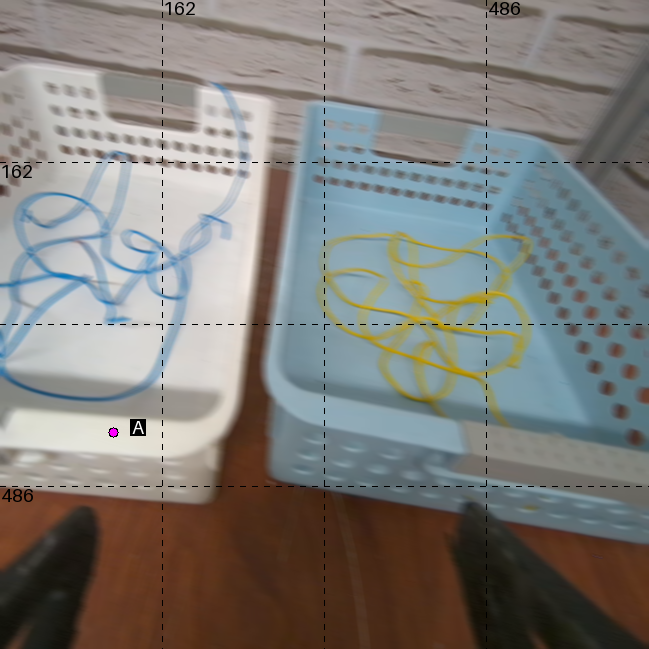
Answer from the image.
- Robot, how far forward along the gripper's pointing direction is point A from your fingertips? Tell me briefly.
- It's 0.6 inches.
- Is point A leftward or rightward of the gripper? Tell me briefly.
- From what I can see, left.
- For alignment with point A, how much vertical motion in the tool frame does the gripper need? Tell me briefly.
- Move 0.6 inches up.
